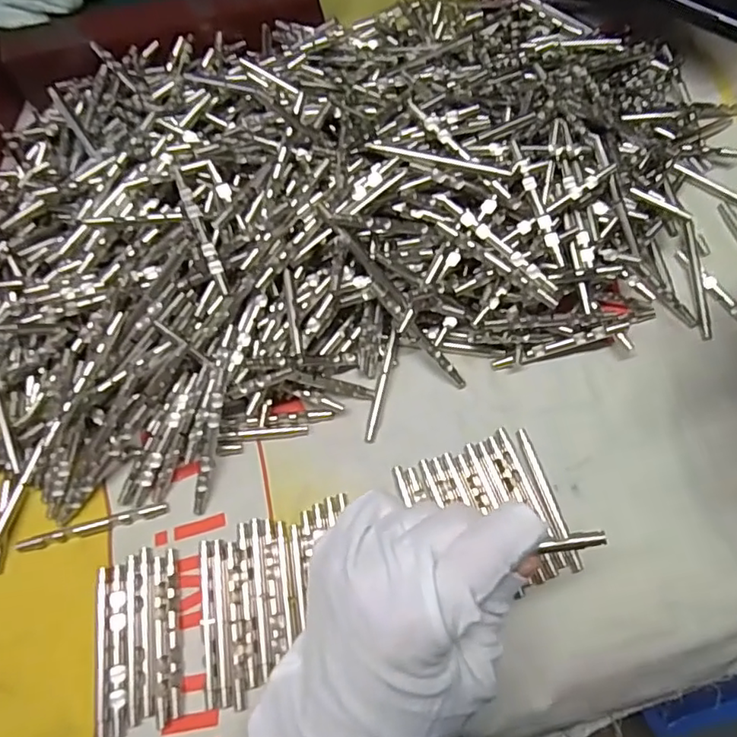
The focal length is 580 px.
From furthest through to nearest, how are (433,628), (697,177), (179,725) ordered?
(697,177)
(179,725)
(433,628)

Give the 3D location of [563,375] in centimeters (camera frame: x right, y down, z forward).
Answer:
(9.9, 0.4, 29.1)

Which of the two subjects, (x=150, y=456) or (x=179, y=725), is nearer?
(x=179, y=725)

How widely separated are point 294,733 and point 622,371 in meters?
0.221

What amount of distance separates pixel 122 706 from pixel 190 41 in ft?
1.138

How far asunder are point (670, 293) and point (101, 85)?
332 millimetres

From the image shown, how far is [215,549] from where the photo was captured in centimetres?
26.4

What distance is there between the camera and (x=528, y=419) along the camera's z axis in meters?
0.283

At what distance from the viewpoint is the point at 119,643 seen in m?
0.250

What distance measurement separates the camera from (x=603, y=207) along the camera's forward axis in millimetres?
295

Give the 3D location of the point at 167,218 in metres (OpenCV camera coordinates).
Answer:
(-0.096, -0.071, 0.279)

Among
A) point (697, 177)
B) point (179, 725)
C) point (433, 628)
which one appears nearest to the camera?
point (433, 628)

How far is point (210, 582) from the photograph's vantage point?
25.8 cm

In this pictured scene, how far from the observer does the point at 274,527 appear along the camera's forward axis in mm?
267

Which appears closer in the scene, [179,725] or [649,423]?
[179,725]

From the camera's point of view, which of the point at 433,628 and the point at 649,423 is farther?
the point at 649,423

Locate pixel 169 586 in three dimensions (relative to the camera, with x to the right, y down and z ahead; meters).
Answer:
(-0.090, 0.099, 0.259)

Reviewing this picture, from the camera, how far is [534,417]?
28.3cm

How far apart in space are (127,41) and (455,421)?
290mm

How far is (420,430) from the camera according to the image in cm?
28.3

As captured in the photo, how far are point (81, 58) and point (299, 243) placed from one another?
0.195 meters

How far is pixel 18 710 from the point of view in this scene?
0.243m

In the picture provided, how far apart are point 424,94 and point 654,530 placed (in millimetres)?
241
